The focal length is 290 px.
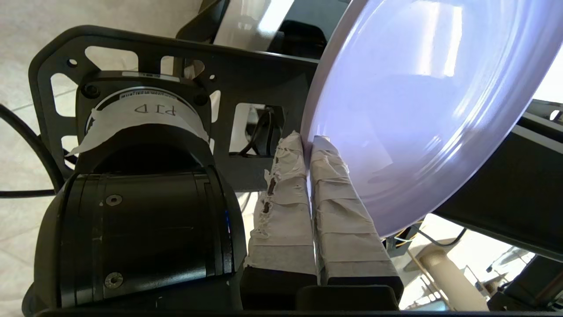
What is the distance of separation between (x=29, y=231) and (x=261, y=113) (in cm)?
99.1

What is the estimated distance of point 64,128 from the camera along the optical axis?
233 mm

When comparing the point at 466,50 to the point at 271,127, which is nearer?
the point at 466,50

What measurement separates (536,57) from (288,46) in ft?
1.43

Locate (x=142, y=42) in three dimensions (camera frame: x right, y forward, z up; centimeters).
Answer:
(-10.7, 22.0, 9.1)

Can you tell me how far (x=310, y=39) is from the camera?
556mm

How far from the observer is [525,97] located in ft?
0.63

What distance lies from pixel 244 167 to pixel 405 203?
0.17 meters

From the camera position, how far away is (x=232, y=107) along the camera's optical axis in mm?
278

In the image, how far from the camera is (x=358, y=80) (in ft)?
0.51

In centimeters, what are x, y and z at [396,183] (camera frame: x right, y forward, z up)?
(8.8, 21.8, -1.7)

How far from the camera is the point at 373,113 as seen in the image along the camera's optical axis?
17.6 cm

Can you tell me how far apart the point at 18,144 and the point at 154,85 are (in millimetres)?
729

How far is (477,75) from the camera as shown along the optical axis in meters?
0.19

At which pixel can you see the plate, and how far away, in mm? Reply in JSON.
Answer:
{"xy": [418, 110], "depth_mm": 193}

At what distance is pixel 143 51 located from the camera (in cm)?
22.4

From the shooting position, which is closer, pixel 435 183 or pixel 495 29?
pixel 495 29

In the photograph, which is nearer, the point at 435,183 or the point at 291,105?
the point at 435,183
